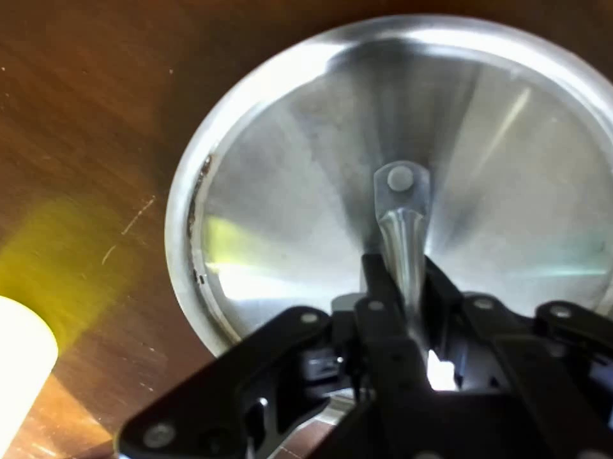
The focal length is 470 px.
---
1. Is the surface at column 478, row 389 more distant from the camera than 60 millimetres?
Yep
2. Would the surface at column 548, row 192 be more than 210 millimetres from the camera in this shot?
Nope
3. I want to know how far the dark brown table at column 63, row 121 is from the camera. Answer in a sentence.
From the lens, the dark brown table at column 63, row 121 is about 186 millimetres away.
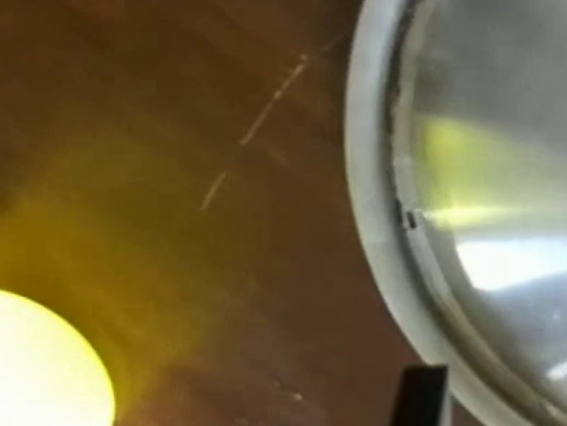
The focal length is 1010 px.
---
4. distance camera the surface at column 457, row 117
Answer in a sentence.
The estimated depth of the surface at column 457, row 117 from the camera is 204 millimetres.
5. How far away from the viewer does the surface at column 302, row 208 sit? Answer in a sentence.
The z-distance from the camera to the surface at column 302, row 208 is 241 millimetres.
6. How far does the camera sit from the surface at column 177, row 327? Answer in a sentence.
The surface at column 177, row 327 is at a depth of 271 millimetres.
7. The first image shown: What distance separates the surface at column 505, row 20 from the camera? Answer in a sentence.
The distance between the camera and the surface at column 505, row 20 comes out to 150 millimetres.
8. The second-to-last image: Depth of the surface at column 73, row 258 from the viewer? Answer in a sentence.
By my estimate, the surface at column 73, row 258 is 222 millimetres from the camera.
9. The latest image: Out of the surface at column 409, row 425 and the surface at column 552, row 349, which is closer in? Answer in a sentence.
Looking at the surface at column 409, row 425 and the surface at column 552, row 349, the camera sits closer to the surface at column 409, row 425.
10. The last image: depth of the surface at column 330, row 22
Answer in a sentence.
The distance from the camera to the surface at column 330, row 22 is 218 millimetres.
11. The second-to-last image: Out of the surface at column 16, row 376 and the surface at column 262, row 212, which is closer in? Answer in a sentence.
Of the two, the surface at column 16, row 376 and the surface at column 262, row 212, the one nearest the camera is the surface at column 262, row 212.
